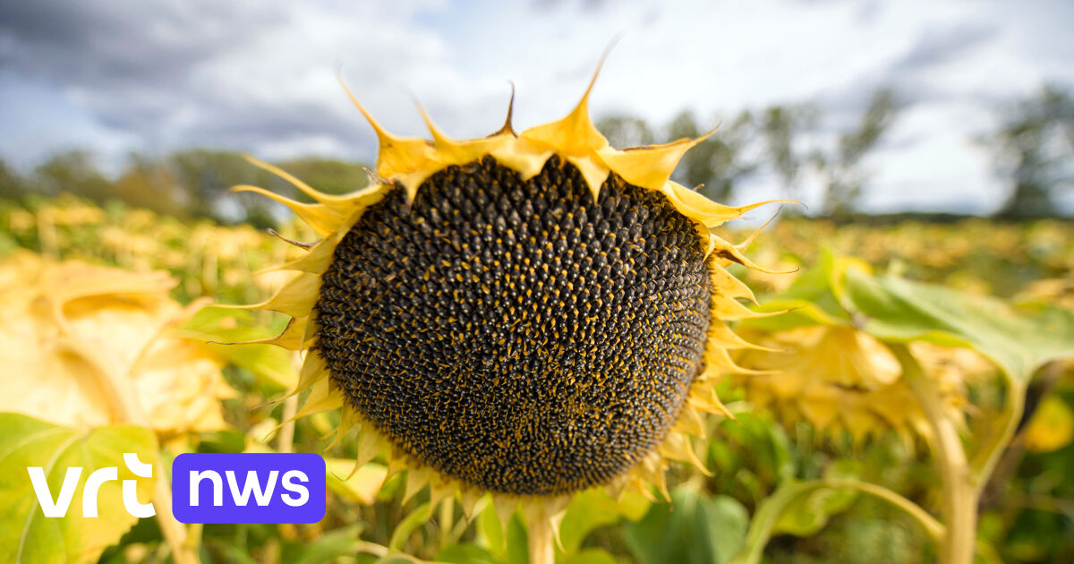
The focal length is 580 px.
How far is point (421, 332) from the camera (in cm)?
25.7
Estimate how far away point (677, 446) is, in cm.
32.9
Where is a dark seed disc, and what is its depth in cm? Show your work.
Position in the image: (519, 324)
Edges: (319, 318), (705, 331)
Apparent size = √((705 - 319)² + (331 - 318)²) = 386 px
Real size ≈ 17.5 cm
Depth = focal length · real size / apparent size = 580 · 17.5 / 386 = 26.3 cm
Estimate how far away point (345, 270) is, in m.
0.265
